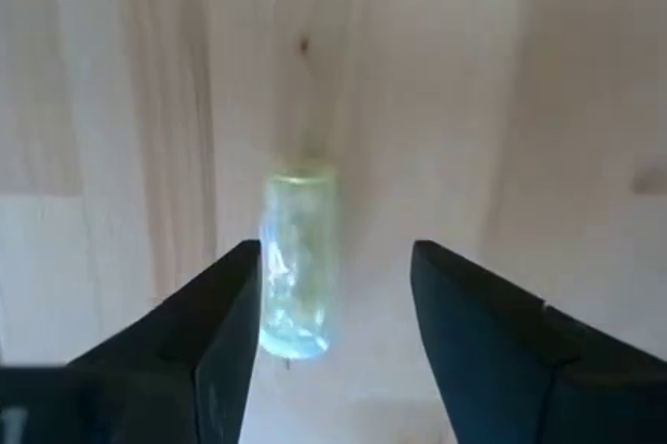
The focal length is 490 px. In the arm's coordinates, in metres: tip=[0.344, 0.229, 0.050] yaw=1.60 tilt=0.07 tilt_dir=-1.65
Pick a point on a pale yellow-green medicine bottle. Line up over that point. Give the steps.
Pale yellow-green medicine bottle: pixel (301, 215)
Going straight down, the gripper lands at: (337, 176)
Error right in the image ≈ -0.012 m
Error up in the image ≈ -0.012 m
Image right, in the arm's axes = (cos(yaw), sin(yaw)) = (cos(1.60), sin(1.60)) = (-0.029, 1.000)
Image up, in the arm's axes = (-sin(yaw), cos(yaw)) = (-1.000, -0.029)
Move = error right · image right + error up · image up = -0.012 · (-0.029, 1.000) + (-0.012) · (-1.000, -0.029) = (0.012, -0.012) m
Target = tip + move = (0.344, 0.229) + (0.012, -0.012) = (0.356, 0.217) m
Length of the move = √(0.012² + (-0.012)²) = 0.017 m
Lined up before the move (within 0.02 m)? 0.017 < 0.02, so yes
